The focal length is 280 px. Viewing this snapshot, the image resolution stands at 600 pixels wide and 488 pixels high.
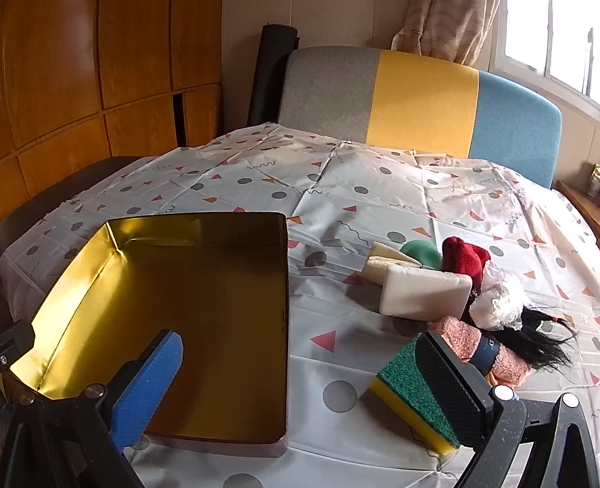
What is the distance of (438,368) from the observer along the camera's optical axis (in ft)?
0.274

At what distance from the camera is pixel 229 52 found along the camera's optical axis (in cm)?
124.2

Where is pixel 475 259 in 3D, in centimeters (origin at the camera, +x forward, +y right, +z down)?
(27.1, 19.8, 1.7)

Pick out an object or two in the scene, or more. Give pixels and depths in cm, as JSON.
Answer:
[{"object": "green-and-yellow scouring sponge", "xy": [409, 395], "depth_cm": 18.9}, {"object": "white foam block", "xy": [425, 293], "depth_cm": 27.0}, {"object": "empty gold rectangular metal tin", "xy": [190, 323], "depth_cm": 27.1}]

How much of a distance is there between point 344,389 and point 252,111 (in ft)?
4.000

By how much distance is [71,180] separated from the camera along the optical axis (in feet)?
2.107

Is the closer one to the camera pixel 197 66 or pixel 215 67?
pixel 197 66

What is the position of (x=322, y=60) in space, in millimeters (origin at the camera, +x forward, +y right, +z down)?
(926, 90, -719)

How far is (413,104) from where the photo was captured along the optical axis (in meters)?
0.843

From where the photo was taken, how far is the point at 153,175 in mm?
613

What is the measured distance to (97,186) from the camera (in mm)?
581

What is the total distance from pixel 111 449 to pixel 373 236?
413mm

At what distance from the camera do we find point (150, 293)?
0.994 feet

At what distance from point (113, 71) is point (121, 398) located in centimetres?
117.5

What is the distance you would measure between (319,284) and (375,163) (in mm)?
443

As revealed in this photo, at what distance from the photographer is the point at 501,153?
29.92 inches

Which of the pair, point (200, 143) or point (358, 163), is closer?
point (358, 163)
